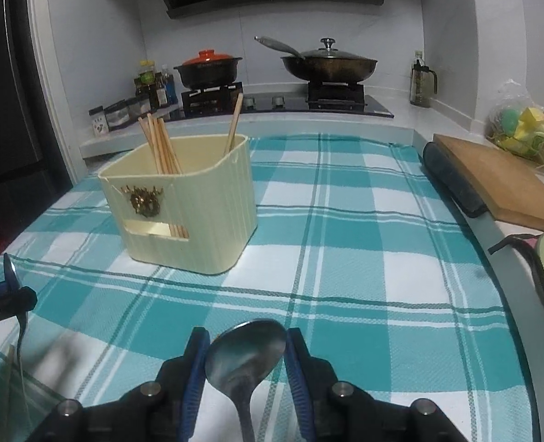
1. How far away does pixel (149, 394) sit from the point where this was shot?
6.3 centimetres
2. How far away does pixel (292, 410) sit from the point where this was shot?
17.7 centimetres
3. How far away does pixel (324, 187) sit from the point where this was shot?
47.2 centimetres
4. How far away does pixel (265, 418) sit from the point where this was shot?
17.2 centimetres
